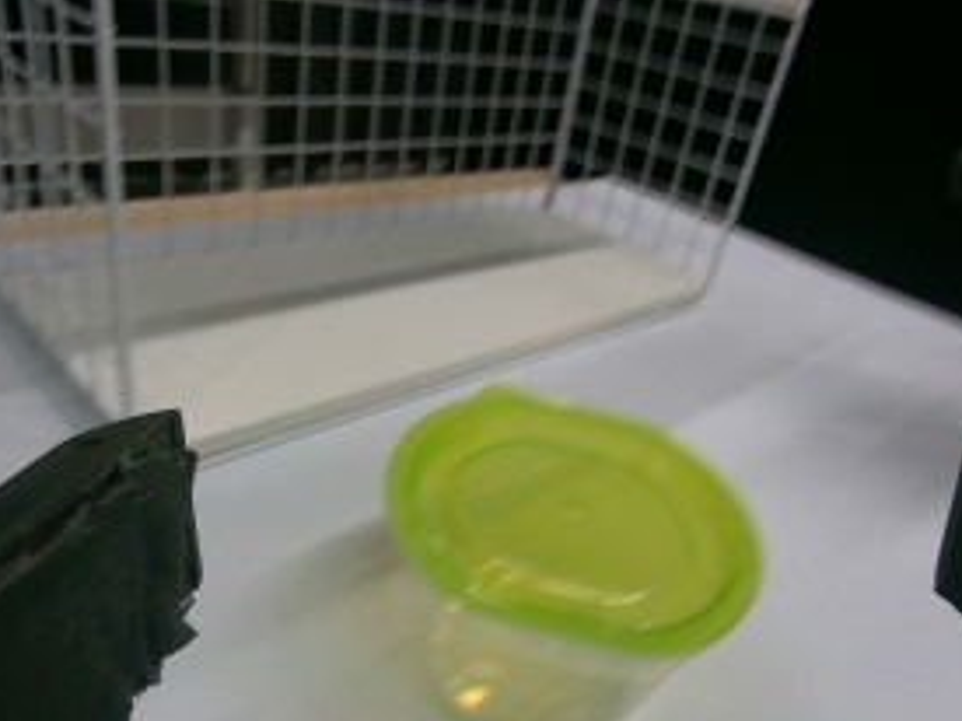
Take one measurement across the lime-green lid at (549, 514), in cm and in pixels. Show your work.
Real size ≈ 10.3 cm
Edge pixels: (390, 467), (759, 576)
Apparent size = √((759 - 390)² + (576 - 467)²) = 385 px
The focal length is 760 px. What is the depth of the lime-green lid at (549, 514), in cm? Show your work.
Depth = focal length × real size / apparent size = 760 × 10.3 / 385 = 20.3 cm
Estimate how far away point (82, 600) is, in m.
0.065
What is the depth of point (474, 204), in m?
0.584
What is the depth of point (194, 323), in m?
0.348
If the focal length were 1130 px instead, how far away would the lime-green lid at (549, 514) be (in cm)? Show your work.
Depth = focal length × real size / apparent size = 1130 × 10.3 / 385 = 30.2 cm
